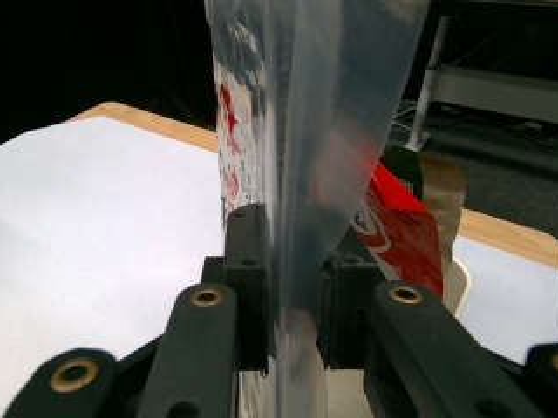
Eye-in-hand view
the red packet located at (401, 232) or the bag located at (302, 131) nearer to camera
the bag

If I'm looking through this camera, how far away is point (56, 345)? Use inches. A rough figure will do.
13 inches

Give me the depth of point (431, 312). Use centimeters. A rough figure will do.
7 centimeters

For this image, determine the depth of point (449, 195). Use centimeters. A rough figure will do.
24 centimeters

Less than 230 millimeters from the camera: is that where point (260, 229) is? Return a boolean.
true

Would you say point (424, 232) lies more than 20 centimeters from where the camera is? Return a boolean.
false

